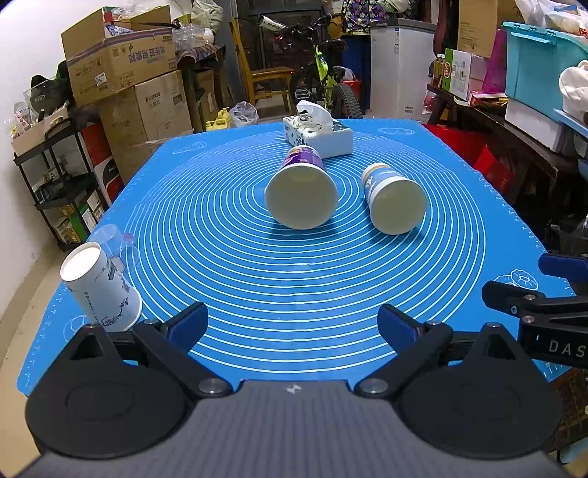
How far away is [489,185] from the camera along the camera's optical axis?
1.244 ft

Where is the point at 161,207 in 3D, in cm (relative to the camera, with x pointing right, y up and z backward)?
(-20.7, 5.2, -39.0)

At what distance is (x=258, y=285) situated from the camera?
26.5 centimetres

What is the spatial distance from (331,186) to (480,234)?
0.670ft

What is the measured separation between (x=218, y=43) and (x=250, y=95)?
508mm

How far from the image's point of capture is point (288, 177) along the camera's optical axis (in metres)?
0.285

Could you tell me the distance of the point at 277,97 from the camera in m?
2.543

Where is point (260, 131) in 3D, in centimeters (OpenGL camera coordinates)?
(-8.1, 25.8, -60.9)

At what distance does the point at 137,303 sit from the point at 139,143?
3.169ft

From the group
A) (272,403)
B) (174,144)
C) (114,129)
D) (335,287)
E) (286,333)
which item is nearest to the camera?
(272,403)

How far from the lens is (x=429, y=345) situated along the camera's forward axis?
7.7 cm

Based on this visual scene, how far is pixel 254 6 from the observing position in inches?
84.38

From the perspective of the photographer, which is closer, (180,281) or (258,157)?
(180,281)

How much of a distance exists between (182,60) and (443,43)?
4.156 feet

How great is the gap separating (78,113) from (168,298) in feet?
3.693

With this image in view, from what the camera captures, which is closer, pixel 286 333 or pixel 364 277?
pixel 286 333

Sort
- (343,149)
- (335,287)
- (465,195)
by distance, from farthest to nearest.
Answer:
1. (343,149)
2. (465,195)
3. (335,287)

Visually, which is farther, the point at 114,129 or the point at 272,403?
the point at 114,129

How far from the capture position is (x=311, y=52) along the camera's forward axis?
1.315 meters

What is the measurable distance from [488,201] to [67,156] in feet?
4.763

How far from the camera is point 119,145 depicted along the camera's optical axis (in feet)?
3.122

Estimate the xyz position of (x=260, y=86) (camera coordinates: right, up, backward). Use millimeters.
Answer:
(-351, 1571, -2470)

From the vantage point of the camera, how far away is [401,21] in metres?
1.024
